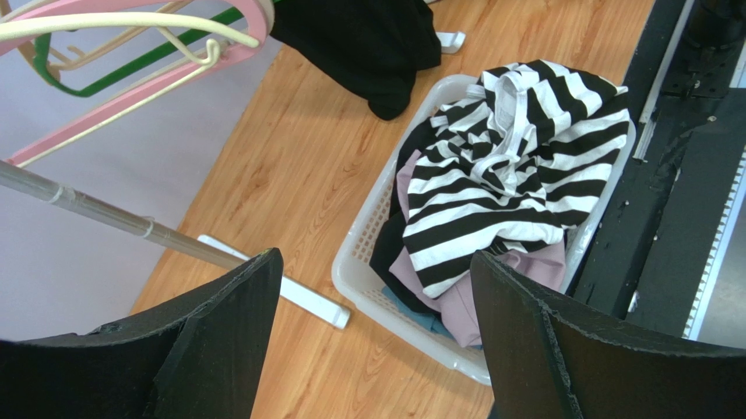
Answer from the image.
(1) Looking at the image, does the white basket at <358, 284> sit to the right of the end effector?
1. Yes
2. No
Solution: 2
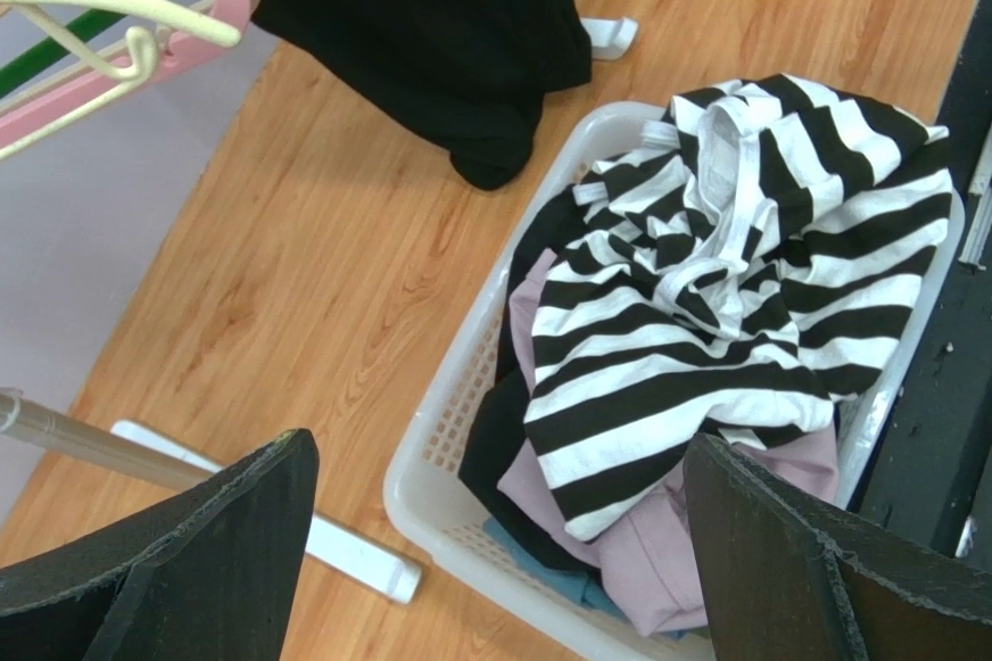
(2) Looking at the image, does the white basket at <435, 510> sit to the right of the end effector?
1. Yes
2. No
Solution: 2
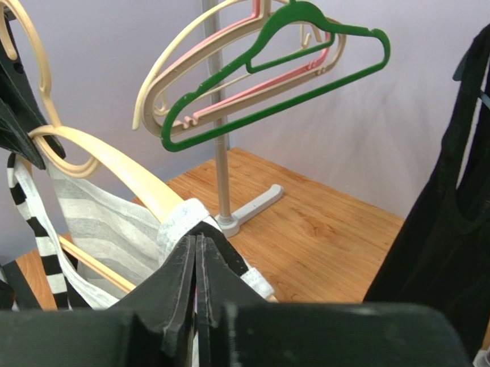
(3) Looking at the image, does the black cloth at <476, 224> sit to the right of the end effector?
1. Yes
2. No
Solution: 1
